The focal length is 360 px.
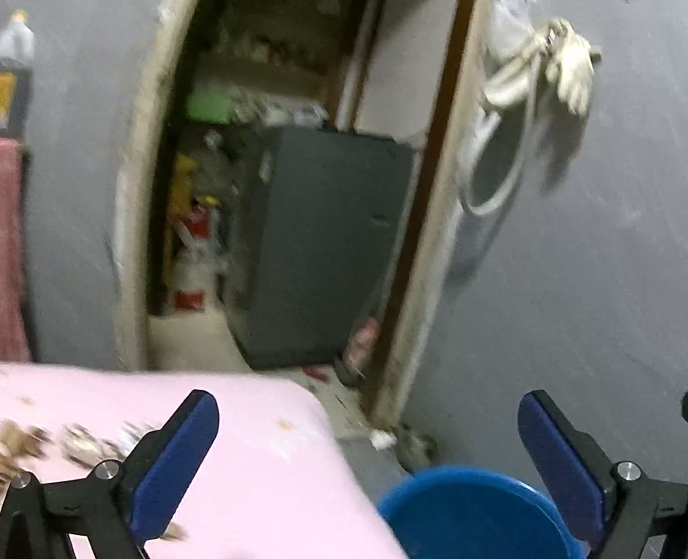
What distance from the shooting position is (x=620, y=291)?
0.55 m

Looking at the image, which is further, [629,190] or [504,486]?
[629,190]

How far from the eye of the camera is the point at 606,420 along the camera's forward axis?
21.03 inches

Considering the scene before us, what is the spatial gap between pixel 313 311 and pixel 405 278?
0.40 metres

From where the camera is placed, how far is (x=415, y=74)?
4.175 ft

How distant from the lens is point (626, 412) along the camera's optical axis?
0.50 m

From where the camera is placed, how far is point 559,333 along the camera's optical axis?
0.67 metres

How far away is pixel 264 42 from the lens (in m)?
1.61

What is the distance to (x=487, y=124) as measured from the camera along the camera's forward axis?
2.231 ft

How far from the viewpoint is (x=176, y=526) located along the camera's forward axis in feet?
0.62

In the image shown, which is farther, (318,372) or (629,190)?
(318,372)

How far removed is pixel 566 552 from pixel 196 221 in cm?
164.3

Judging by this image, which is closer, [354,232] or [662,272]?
[662,272]

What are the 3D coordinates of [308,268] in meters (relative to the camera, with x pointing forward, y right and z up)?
(1.176, -0.116, 0.038)

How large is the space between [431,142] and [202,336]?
3.764ft

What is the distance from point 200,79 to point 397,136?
1.08 m

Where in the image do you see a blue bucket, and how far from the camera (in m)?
(485, 528), 0.405 m

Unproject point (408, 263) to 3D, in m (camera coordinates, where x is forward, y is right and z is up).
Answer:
(0.974, 0.177, 0.045)
